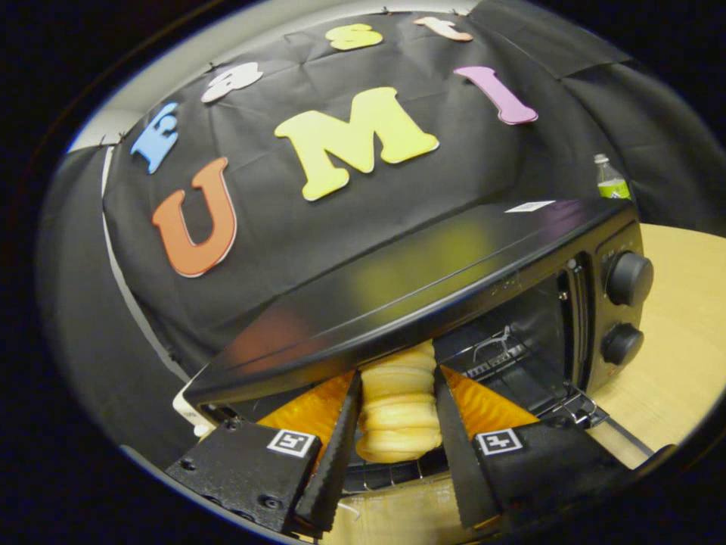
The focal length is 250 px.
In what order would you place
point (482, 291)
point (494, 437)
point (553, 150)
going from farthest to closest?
point (553, 150) → point (482, 291) → point (494, 437)

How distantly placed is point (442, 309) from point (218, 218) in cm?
61.4

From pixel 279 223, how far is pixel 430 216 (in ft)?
1.061

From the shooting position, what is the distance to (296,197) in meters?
0.512

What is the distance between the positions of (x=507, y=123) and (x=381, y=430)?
0.719 m

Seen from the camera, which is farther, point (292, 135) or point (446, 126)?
point (292, 135)

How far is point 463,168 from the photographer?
1.526ft

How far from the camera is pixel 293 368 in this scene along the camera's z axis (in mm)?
98

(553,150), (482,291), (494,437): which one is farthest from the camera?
(553,150)

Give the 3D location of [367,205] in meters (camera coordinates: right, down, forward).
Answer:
(0.006, -0.158, 0.495)

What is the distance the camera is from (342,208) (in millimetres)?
501

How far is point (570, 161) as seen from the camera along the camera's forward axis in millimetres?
438

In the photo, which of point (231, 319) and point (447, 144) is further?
point (231, 319)

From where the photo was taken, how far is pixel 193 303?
547 mm

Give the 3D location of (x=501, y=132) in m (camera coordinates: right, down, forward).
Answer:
(0.321, -0.407, 0.443)

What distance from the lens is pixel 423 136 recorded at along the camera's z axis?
475mm

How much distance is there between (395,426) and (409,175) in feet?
1.658

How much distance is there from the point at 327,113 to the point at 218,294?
58.5cm

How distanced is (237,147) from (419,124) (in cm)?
47.5

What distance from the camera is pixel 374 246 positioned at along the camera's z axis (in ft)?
1.625

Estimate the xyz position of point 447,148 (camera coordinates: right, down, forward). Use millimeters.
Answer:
(176, -322, 467)

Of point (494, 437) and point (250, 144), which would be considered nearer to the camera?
point (494, 437)

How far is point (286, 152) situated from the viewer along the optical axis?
51.5cm
